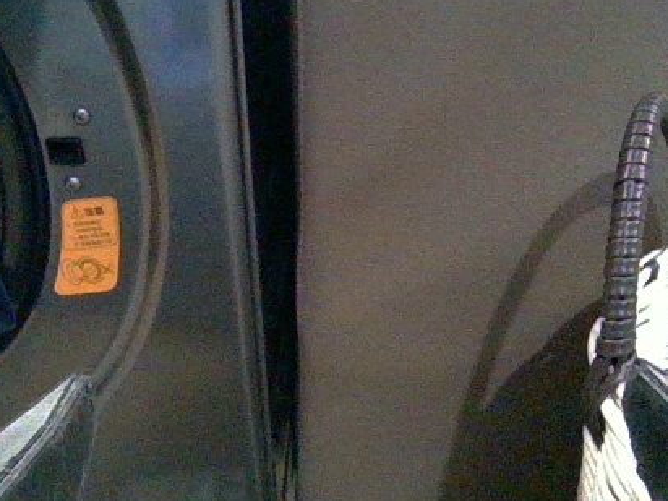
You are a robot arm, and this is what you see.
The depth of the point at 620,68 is 0.309 m.
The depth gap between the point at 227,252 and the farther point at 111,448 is 0.079 m.
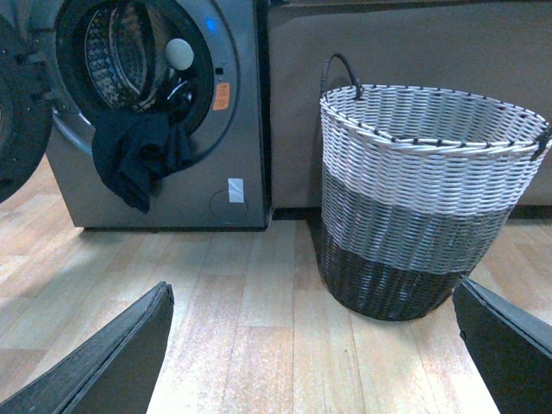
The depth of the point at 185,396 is 0.608 m.
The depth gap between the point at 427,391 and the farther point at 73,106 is 0.223 m.
